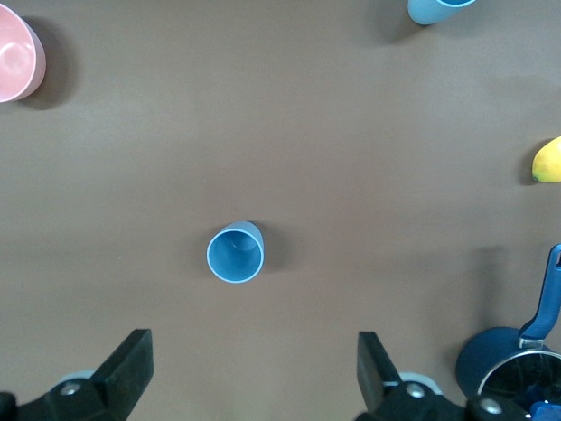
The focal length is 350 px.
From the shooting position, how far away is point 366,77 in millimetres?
538

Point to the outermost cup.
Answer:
(440, 7)

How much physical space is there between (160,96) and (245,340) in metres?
0.438

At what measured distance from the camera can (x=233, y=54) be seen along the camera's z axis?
0.536 metres

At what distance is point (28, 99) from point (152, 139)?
0.678 feet

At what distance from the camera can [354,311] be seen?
0.609m

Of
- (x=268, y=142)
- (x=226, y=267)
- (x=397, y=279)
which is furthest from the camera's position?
(x=397, y=279)

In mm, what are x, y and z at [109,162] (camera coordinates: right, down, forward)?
(-280, -79, 571)

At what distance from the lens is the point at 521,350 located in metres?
0.532

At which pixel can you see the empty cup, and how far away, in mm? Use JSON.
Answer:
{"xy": [236, 252], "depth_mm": 580}

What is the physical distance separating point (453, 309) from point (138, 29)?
69.1 centimetres

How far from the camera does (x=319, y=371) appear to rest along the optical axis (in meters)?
0.633

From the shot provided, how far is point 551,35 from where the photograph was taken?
52.0cm

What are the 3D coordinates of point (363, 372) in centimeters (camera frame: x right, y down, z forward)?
(3.3, 6.4, 13.7)

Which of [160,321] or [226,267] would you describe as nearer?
[226,267]

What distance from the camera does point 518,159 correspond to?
554 mm

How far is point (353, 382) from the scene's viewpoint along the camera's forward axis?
0.635 meters

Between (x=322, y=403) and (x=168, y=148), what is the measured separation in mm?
534

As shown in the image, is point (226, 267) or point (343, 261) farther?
point (343, 261)
